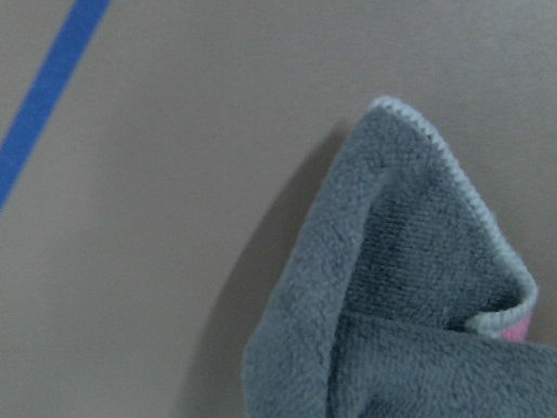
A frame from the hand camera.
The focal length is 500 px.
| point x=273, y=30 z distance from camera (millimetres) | 162 |
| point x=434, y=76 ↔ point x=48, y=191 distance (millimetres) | 132 |
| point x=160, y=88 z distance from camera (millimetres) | 162 |
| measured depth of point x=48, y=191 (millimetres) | 165 |
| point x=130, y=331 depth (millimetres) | 171 |
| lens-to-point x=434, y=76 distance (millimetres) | 164 |
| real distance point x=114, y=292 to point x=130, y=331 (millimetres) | 15 |
